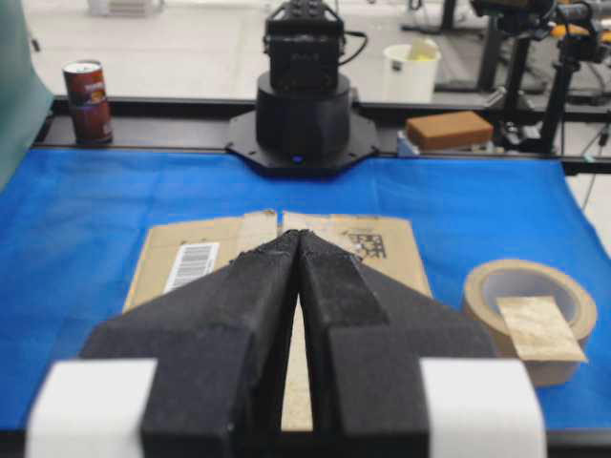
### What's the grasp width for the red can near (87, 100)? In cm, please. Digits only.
5.2

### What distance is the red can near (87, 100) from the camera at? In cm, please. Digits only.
84.5

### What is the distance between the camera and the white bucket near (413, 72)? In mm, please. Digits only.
2796

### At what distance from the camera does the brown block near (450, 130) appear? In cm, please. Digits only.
83.2

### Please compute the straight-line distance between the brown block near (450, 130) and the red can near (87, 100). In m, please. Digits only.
0.504

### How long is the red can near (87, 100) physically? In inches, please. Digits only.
4.6

